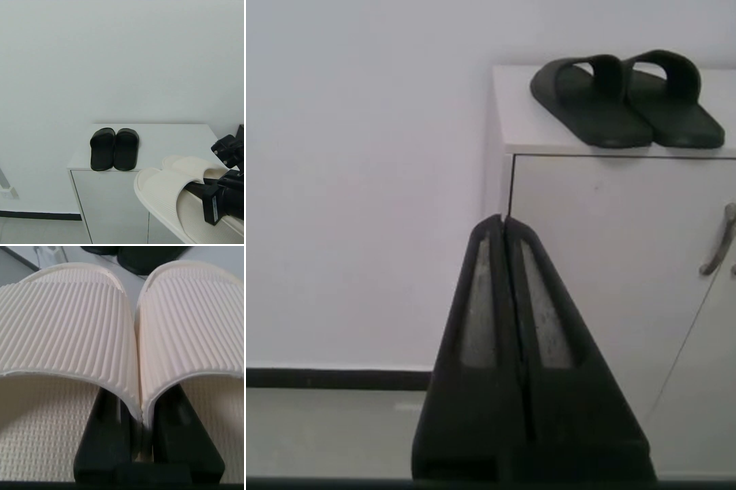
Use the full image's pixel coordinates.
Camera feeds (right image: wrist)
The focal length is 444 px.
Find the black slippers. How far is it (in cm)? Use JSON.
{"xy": [629, 100], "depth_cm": 39.2}
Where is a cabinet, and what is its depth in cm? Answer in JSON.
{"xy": [618, 259], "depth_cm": 41.0}
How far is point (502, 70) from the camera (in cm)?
50.6
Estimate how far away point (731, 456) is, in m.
0.654
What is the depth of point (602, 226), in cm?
38.6
